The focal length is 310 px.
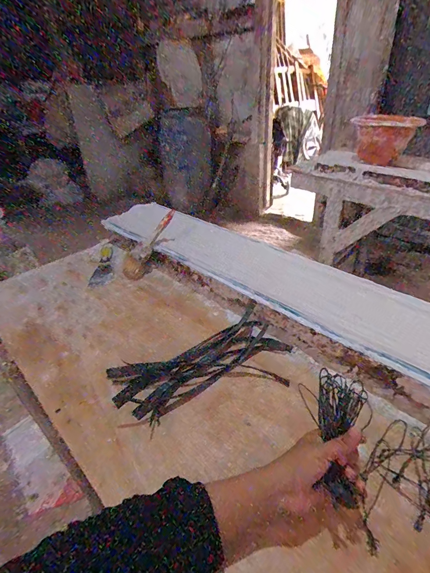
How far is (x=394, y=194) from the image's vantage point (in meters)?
1.210

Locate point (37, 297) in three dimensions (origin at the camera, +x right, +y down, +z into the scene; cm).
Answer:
(-40.9, 2.5, 70.5)

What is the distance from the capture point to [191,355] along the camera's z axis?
21.43 inches

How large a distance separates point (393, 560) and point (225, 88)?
9.152ft

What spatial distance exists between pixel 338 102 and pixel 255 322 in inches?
80.80

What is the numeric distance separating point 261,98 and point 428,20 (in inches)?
42.87

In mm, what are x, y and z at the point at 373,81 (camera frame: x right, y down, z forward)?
(947, -1225, 1836)

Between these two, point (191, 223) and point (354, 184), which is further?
point (354, 184)

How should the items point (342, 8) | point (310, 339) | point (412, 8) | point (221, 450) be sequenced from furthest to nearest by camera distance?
point (342, 8)
point (412, 8)
point (310, 339)
point (221, 450)

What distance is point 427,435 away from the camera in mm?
420

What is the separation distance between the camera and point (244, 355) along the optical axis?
548 millimetres

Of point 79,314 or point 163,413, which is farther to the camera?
point 79,314

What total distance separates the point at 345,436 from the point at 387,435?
12.3 centimetres

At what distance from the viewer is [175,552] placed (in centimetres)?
32.1

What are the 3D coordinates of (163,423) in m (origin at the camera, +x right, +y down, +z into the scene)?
(-0.076, 0.200, 0.450)

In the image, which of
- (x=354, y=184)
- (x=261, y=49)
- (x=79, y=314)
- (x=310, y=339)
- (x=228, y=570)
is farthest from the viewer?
(x=261, y=49)

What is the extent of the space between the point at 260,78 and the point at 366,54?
81.4 cm

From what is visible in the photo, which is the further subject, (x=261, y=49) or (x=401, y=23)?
(x=261, y=49)

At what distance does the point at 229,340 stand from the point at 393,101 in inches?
80.79

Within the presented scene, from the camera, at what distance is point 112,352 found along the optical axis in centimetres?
54.6

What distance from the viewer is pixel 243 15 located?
217.7cm

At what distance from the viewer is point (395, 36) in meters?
1.673

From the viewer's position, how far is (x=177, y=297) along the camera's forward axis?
2.333 feet
